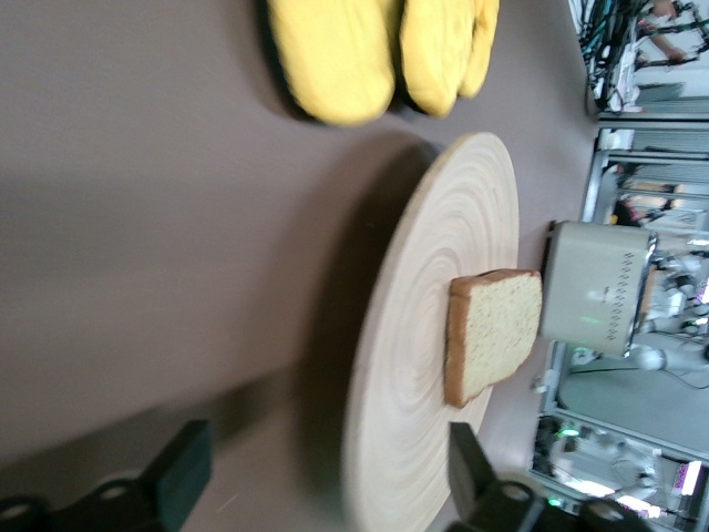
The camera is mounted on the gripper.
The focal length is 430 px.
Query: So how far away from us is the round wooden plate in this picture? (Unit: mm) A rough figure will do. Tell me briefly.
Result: I'd say 303 millimetres.
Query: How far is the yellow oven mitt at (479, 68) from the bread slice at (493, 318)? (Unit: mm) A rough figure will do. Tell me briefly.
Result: 190 millimetres
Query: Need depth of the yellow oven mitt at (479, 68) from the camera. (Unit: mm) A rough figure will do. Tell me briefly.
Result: Its depth is about 286 millimetres.
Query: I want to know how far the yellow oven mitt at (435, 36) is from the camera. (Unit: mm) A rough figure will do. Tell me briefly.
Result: 205 millimetres, roughly.
